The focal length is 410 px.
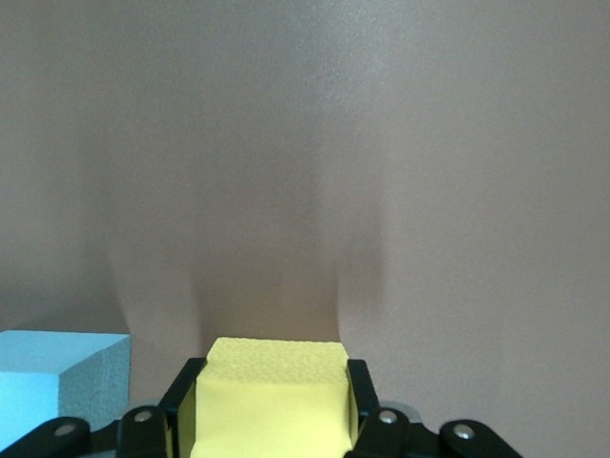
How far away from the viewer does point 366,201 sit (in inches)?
7.77

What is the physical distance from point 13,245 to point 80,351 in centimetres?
7.3

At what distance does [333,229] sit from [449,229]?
0.056 m

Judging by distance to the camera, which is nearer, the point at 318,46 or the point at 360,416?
the point at 360,416

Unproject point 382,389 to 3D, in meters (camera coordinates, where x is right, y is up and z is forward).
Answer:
(0.038, -0.078, 0.195)

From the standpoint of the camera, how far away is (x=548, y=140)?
197mm

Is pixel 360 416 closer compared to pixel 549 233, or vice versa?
pixel 360 416

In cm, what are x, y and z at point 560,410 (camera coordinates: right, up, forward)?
(12.5, -8.8, 19.5)

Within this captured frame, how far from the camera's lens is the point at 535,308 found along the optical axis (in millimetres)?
196

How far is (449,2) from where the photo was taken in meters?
0.200

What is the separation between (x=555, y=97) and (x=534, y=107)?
1.1 cm

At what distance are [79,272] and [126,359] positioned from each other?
49 mm

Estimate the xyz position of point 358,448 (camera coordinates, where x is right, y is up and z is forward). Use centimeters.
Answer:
(1.3, -5.2, 9.4)

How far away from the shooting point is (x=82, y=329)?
19.6 cm

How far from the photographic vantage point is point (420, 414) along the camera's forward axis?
195mm

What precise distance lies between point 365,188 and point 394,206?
0.016 m

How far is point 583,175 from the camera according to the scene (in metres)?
0.197

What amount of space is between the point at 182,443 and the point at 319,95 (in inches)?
6.23

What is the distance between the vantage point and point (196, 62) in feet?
0.653

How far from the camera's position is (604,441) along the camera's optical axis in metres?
0.195

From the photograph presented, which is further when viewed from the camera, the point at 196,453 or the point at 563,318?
the point at 563,318
